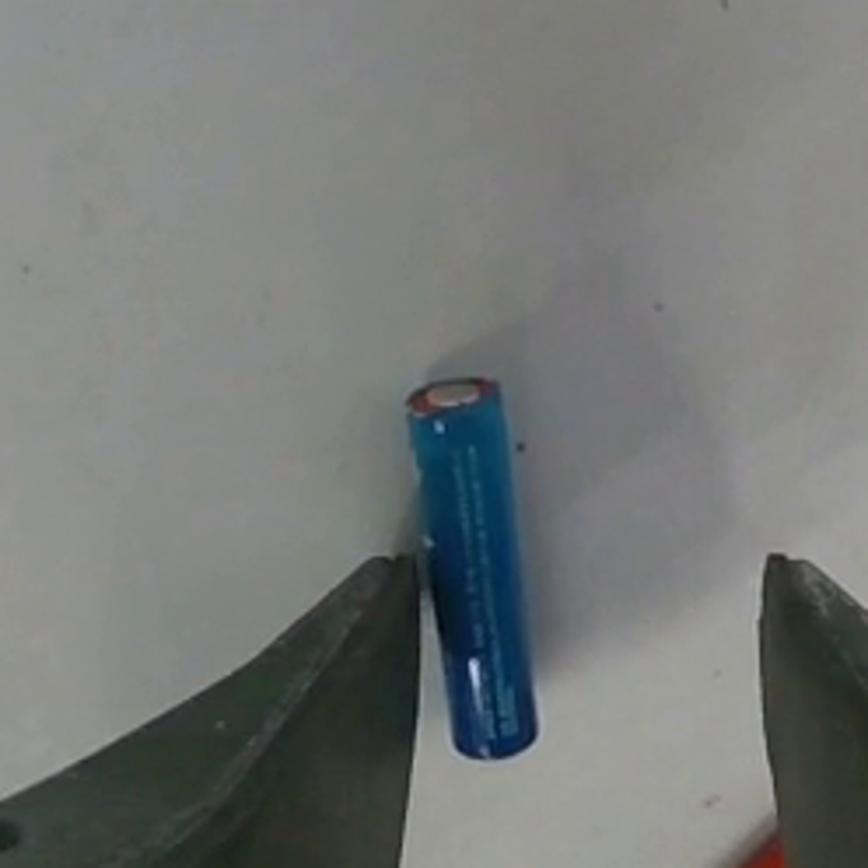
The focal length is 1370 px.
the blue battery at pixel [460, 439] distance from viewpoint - 141 millimetres
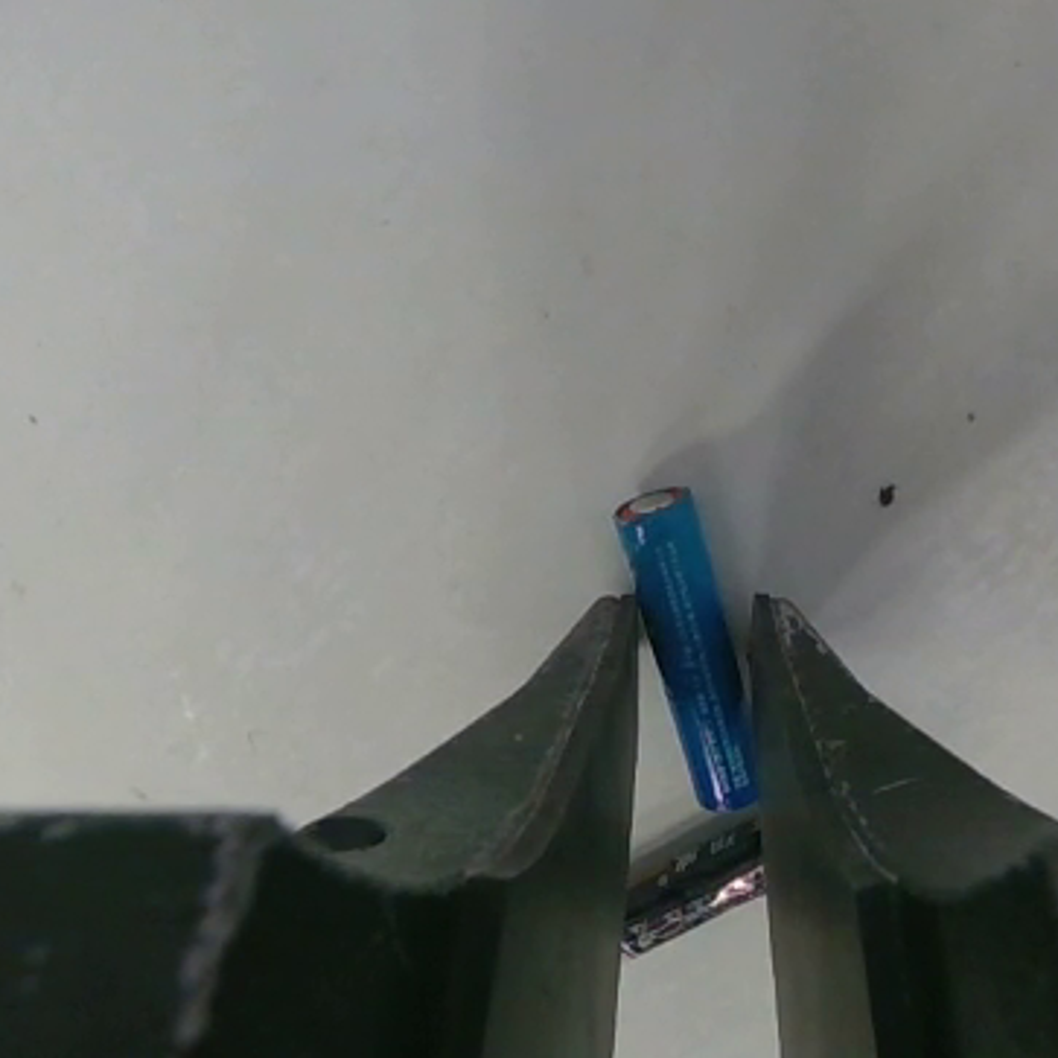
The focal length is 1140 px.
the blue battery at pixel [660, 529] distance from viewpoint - 141 millimetres
